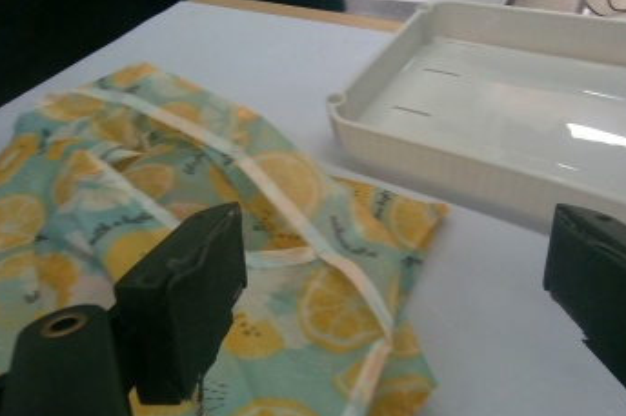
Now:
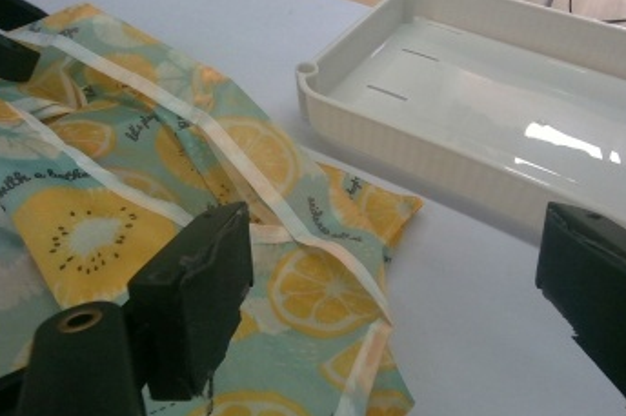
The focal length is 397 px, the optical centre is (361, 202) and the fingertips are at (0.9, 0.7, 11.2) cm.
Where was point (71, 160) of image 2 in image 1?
[139, 205]
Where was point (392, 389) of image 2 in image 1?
[413, 375]
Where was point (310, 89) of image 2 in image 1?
[339, 117]
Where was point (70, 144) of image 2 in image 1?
[138, 188]
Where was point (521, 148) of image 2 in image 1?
[544, 148]
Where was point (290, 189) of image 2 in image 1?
[314, 211]
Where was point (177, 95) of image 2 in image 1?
[219, 134]
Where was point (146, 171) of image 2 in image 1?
[203, 201]
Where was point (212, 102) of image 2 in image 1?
[247, 138]
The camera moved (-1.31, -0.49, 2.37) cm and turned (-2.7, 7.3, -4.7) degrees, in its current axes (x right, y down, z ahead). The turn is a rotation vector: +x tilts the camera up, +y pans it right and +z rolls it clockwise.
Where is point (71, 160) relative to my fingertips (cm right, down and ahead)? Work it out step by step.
In image 1: (139, 205)
Lens distortion: small
Without the rotation = (139, 205) rotated by (2.7, -7.3, 4.7) degrees = (68, 164)
Disparity in y = 164 − 160 = 4 px, too small to triangulate
Estimated depth ≈ 17.3 cm
Right of the camera ≈ -12.8 cm
Down from the camera ≈ -1.9 cm
Offset = (right, down, depth) − fingertips = (-12.8, -1.9, 17.3) − (0.9, 0.7, 11.2) = (-13.7, -2.6, 6.1) cm
Would the fingertips close on that exact spot? no
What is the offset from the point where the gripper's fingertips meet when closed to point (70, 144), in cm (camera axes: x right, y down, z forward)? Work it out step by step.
In image 1: (138, 188)
Lens distortion: small
Without the rotation = (138, 188) rotated by (2.7, -7.3, 4.7) degrees = (68, 145)
Disparity in x = 68 − 70 = -2 px, too small to triangulate
Estimated depth ≈ 18.1 cm
Right of the camera = (x − centre x) × depth / focal length = (70 − 361) × 18.1 / 397 = -13.3 cm
Down from the camera = (y − centre y) × depth / focal length = (144 − 202) × 18.1 / 397 = -2.6 cm
Offset = (right, down, depth) − fingertips = (-13.3, -2.6, 18.1) − (0.9, 0.7, 11.2) = (-14.2, -3.3, 6.9) cm
Would the fingertips close on that exact spot? no
